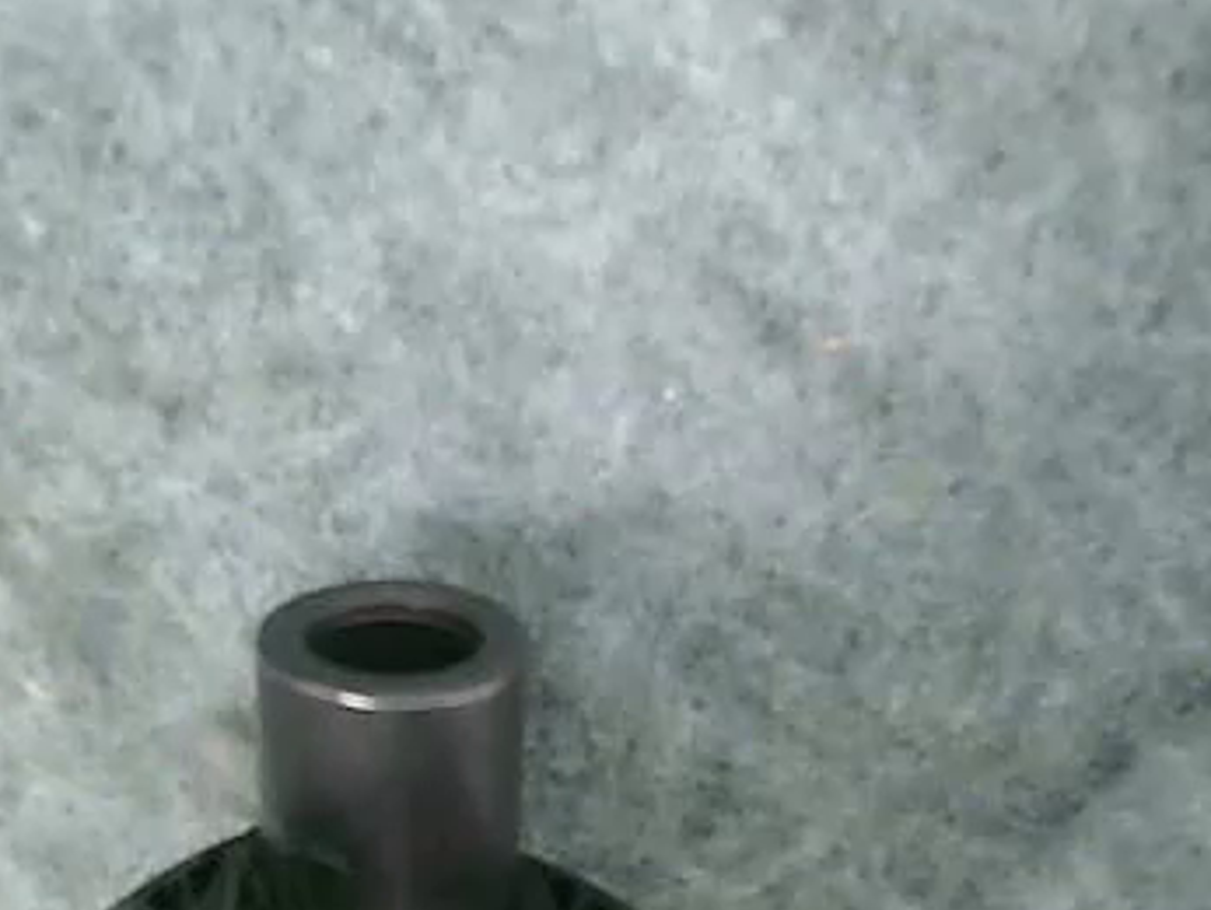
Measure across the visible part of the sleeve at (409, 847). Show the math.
Real span ≈ 1.7 cm
Endpoints: (281, 847), (519, 847)
Span in pixels = 519 − 281 = 238 px
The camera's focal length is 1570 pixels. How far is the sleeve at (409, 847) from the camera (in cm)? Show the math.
Distance = focal length × real span ÷ span in pixels = 1570 × 1.7 ÷ 238 = 11.2 cm
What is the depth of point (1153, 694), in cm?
13.1
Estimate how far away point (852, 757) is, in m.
0.130
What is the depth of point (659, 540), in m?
0.126
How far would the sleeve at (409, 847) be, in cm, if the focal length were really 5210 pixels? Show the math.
Distance = focal length × real span ÷ span in pixels = 5210 × 1.7 ÷ 238 = 37.2 cm
